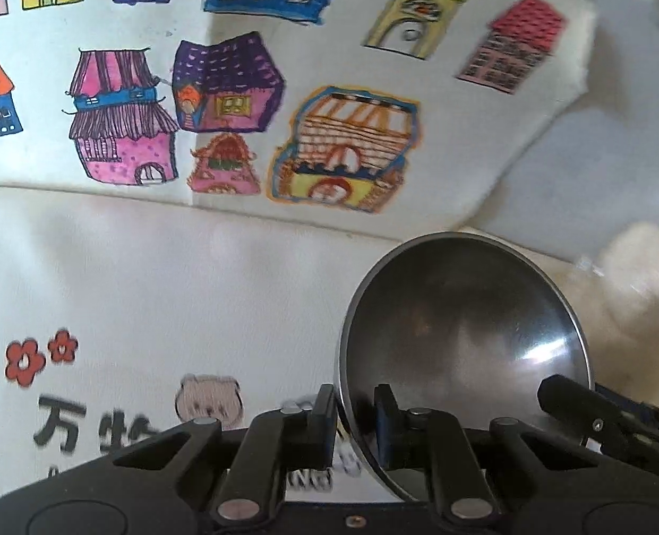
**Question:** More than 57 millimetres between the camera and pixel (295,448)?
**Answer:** Yes

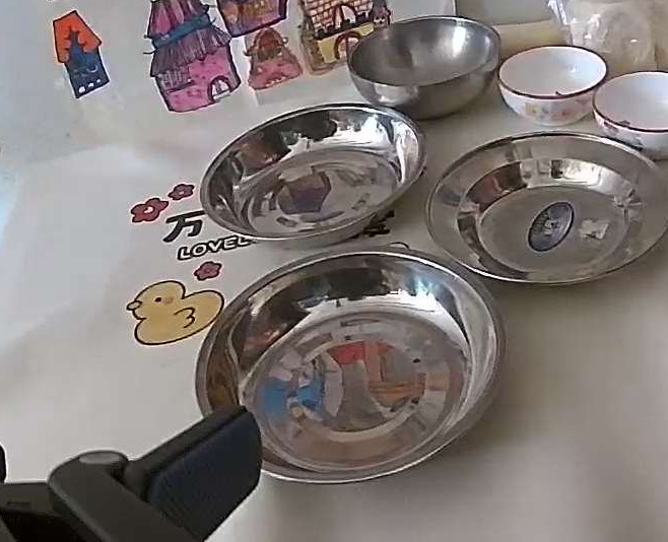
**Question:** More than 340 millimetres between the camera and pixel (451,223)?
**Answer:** Yes

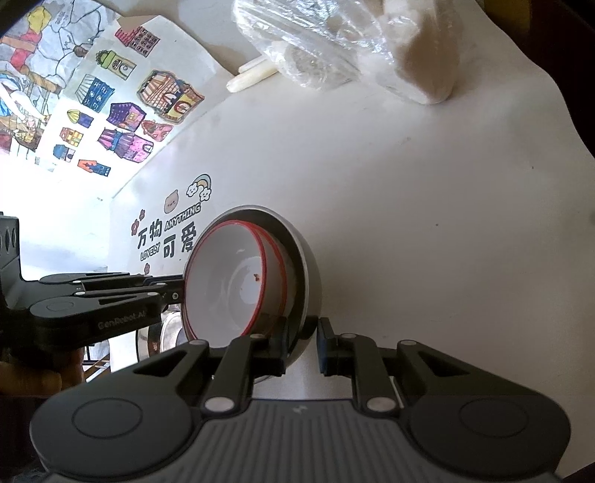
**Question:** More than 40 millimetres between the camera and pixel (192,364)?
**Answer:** Yes

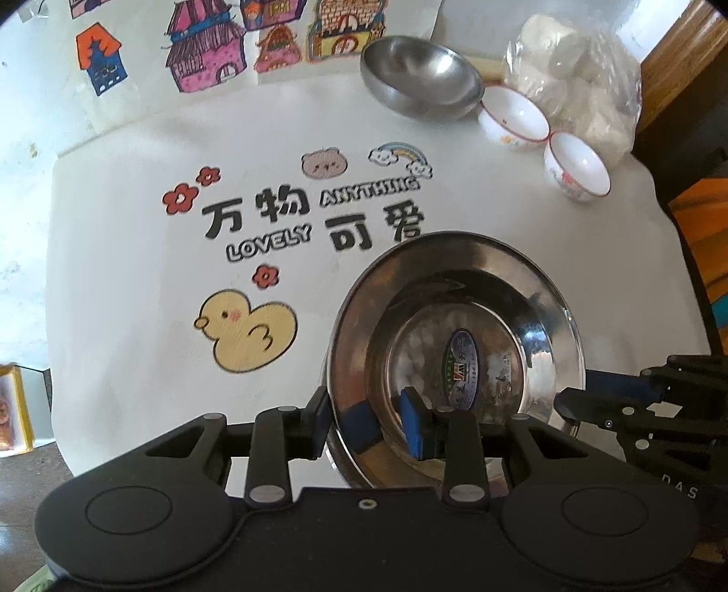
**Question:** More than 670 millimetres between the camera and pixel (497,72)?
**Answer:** No

